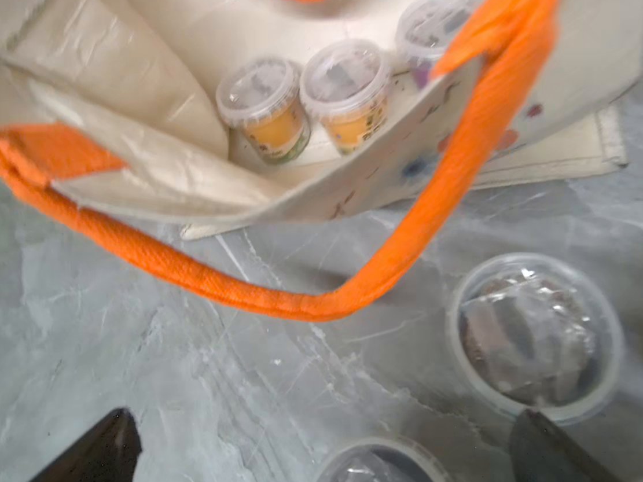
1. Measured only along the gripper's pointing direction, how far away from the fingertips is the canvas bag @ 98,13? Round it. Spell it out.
Seventeen centimetres.
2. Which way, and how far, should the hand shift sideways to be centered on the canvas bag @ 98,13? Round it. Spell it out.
Left twelve centimetres.
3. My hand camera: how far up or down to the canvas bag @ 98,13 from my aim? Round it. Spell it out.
Up eight centimetres.
